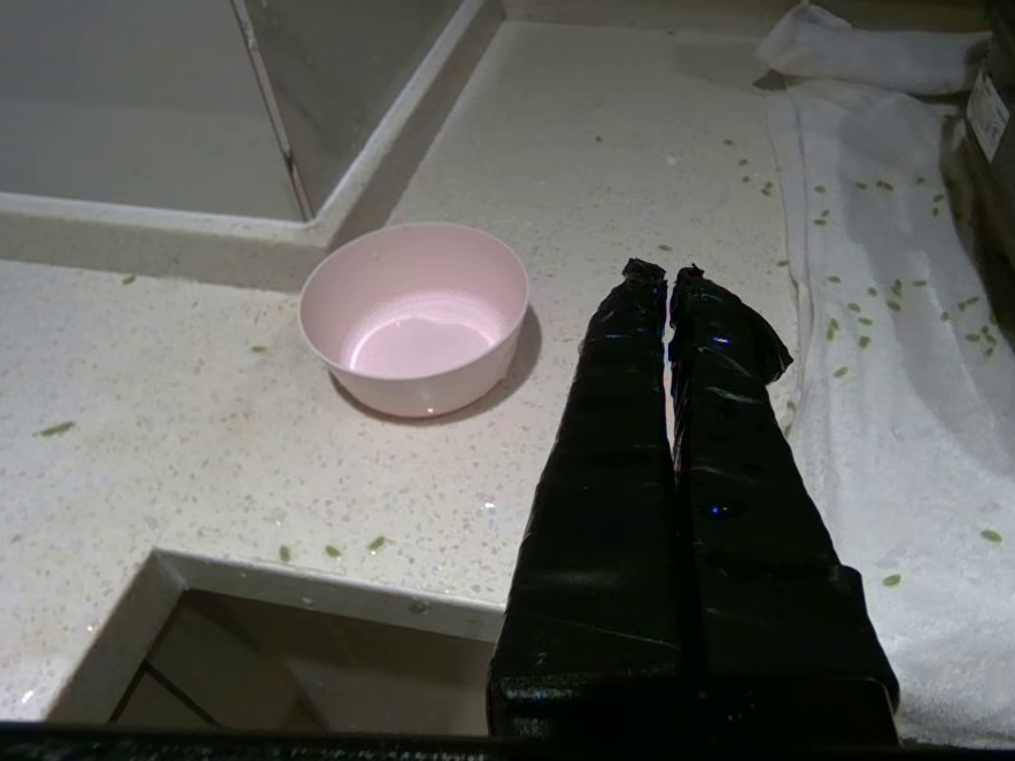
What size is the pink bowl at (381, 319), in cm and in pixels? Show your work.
Real size ≈ 11.5 cm
Endpoints: (300, 319), (523, 319)
Apparent size = 523 − 300 = 223 px
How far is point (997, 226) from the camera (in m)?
0.422
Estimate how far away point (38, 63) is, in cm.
38.5
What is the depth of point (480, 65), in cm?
66.5
